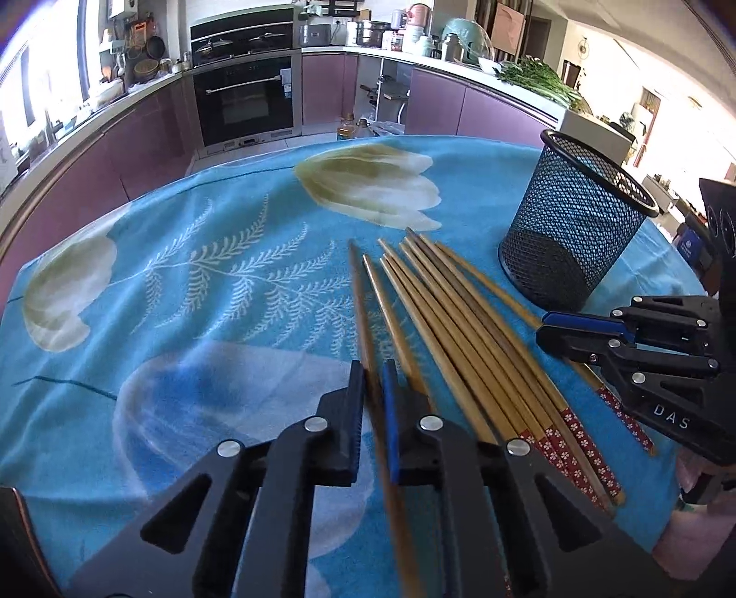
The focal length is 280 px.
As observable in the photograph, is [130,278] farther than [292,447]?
Yes

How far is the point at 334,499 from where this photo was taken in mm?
93

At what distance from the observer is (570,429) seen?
0.357ft

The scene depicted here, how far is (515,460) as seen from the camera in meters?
0.059

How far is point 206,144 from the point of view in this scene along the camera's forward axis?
5.742ft

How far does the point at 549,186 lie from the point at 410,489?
0.169 metres

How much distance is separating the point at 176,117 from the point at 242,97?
53.7cm

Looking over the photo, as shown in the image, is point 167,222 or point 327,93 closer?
point 167,222

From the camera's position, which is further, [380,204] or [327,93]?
[327,93]

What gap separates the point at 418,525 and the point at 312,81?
8.042 feet

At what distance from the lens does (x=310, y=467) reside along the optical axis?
0.065m

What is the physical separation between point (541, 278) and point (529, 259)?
0.014 meters

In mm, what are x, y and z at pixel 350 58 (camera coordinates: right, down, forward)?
(-152, -1787, 1560)

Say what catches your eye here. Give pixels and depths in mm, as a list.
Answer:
- outermost chopstick [364,313]: 151 mm
- desk [207,285]: 150 mm

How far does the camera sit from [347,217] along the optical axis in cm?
20.0

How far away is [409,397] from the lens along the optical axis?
0.096 meters

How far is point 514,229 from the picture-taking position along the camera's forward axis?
0.173 metres

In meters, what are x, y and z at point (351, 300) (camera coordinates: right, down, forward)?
(-0.011, 0.002, 0.155)
